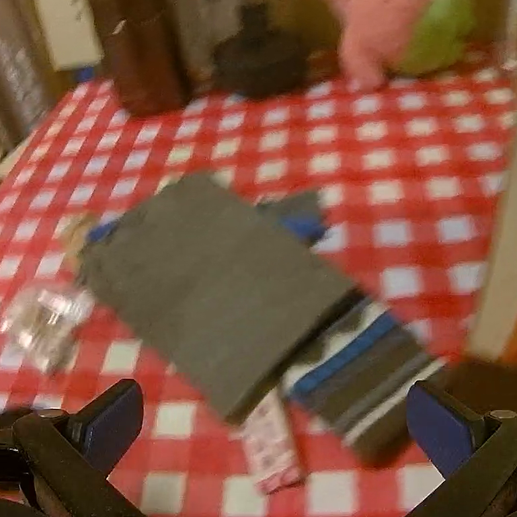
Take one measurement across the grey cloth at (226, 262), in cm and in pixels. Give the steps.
Real size ≈ 13.3 cm
Edges: (152, 347), (271, 213)
Apparent size = √((271 - 152)² + (347 - 213)²) = 179 px
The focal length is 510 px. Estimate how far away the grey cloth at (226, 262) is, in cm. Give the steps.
Distance = focal length · real size / apparent size = 510 · 13.3 / 179 = 37.9 cm
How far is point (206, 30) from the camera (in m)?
0.575
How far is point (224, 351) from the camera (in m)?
0.332
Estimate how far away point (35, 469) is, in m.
0.073
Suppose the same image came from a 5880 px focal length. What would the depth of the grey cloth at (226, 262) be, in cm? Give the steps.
Distance = focal length · real size / apparent size = 5880 · 13.3 / 179 = 436.9 cm
